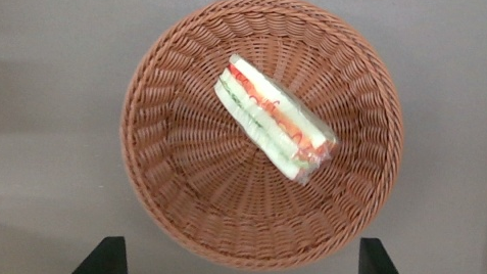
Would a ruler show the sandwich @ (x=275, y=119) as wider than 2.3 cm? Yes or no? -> yes
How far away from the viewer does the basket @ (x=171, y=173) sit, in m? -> The basket @ (x=171, y=173) sits about 0.458 m away.
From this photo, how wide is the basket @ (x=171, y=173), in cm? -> Probably around 28.8 cm.
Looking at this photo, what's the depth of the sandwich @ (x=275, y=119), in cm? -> The depth is 36.0 cm.
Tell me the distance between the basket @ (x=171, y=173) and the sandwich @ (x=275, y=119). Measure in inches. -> About 6.6 in.
